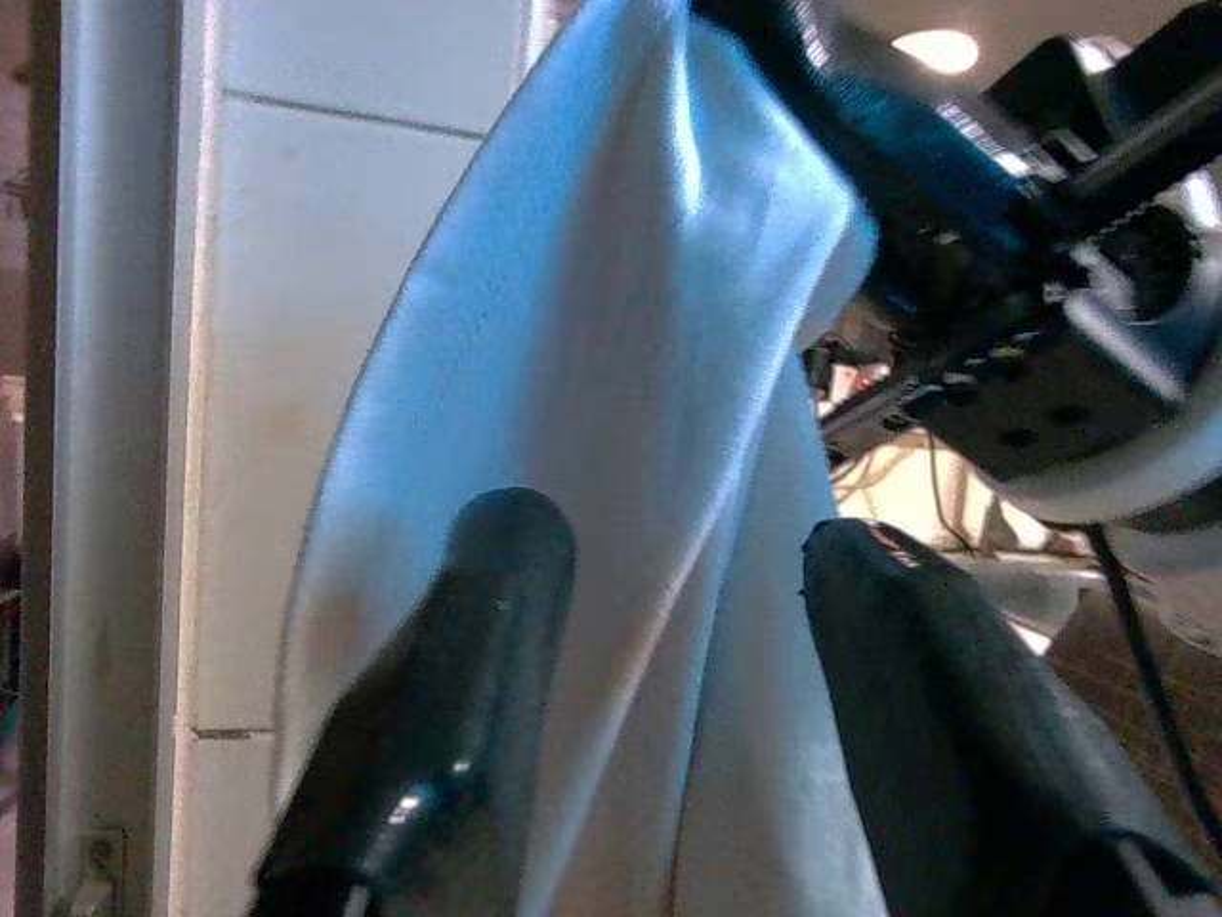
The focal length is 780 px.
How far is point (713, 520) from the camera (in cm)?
11.8
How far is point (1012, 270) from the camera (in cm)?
12.1
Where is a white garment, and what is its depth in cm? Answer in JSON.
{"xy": [621, 277], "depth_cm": 12.5}
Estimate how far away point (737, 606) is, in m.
0.122
